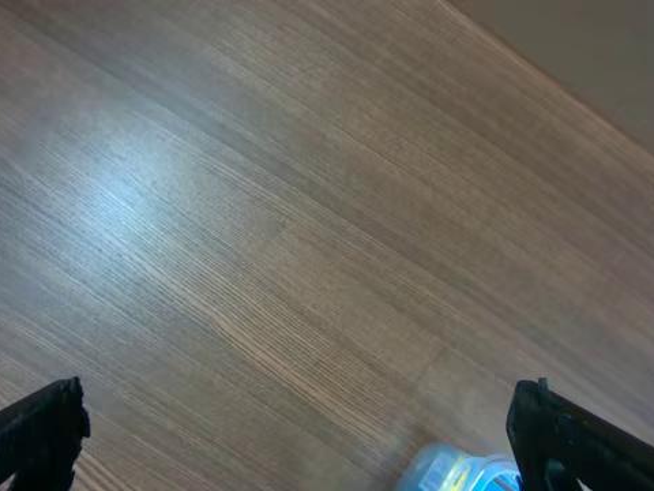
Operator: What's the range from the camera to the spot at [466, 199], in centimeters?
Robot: 41.2cm
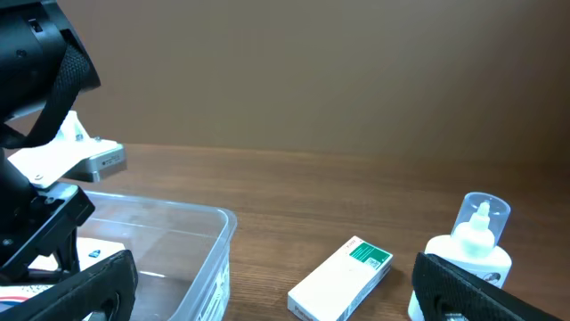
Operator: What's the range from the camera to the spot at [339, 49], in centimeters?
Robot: 53.9cm
